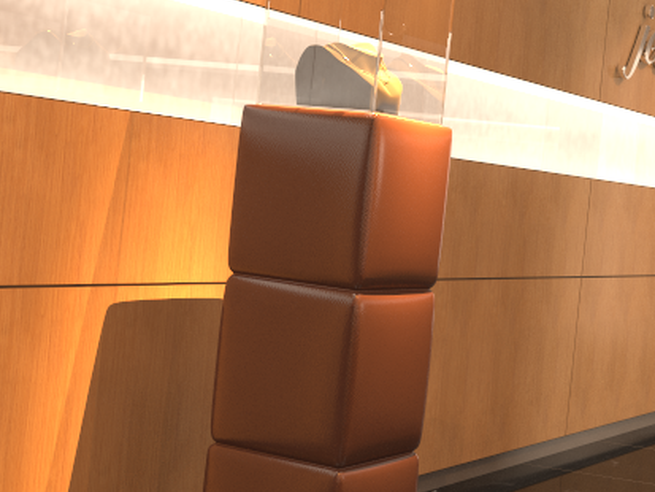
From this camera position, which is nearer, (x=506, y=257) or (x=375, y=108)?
(x=375, y=108)

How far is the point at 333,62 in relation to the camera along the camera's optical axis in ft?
12.9

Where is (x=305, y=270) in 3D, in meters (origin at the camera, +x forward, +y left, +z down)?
(3.93, 0.06, 0.07)

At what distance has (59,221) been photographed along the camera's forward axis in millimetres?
4010

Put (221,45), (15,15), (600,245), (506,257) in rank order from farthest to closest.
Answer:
1. (600,245)
2. (506,257)
3. (221,45)
4. (15,15)

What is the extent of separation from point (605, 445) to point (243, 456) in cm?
410

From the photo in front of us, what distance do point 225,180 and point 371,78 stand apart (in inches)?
36.0

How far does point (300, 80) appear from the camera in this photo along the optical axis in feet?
13.1

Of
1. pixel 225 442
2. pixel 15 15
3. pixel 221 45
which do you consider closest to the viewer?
pixel 15 15

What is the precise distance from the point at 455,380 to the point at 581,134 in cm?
163

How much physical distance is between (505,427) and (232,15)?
2.87 meters

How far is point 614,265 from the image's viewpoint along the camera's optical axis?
7.62 m

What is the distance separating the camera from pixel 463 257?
6.09m

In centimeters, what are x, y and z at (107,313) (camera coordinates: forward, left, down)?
(422, 64, 20)

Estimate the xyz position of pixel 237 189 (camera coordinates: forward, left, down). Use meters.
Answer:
(4.07, 0.26, -0.16)

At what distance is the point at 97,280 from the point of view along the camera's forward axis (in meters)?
4.17

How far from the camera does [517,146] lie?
6.44 metres

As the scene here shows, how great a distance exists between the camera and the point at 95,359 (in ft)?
13.8

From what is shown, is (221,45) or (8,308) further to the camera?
(221,45)

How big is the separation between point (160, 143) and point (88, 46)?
43cm

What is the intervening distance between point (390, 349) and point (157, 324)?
0.82m

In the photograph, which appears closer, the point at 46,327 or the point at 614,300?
the point at 46,327

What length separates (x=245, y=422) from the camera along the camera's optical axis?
13.2 feet
